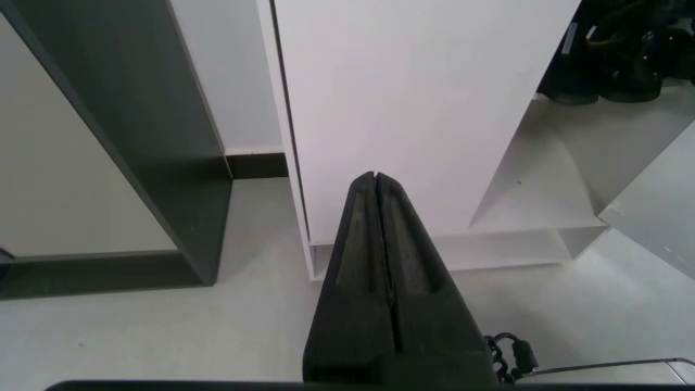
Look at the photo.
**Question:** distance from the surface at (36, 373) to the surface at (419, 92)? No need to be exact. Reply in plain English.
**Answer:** roughly 70 cm

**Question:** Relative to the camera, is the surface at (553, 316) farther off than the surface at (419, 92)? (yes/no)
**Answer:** yes

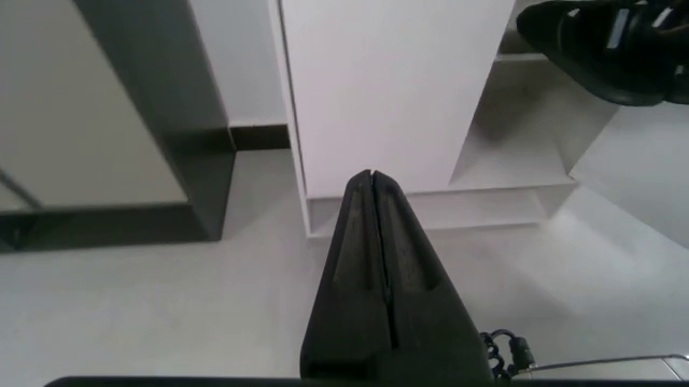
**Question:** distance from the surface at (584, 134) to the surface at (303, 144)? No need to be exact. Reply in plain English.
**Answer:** roughly 45 cm

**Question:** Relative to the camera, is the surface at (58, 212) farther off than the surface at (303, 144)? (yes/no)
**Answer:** yes

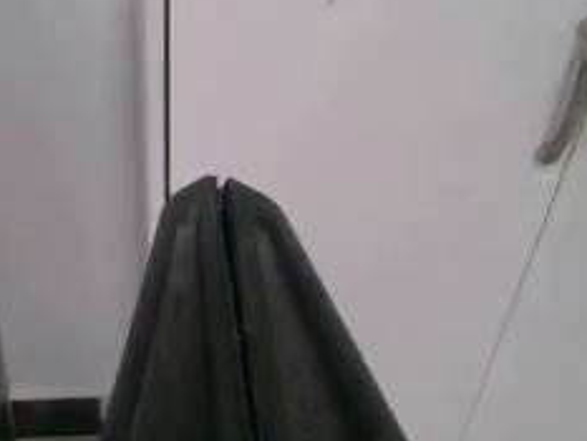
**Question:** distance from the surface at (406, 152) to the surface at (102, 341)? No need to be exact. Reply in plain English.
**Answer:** roughly 54 cm

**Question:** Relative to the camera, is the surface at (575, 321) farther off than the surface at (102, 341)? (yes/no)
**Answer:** no

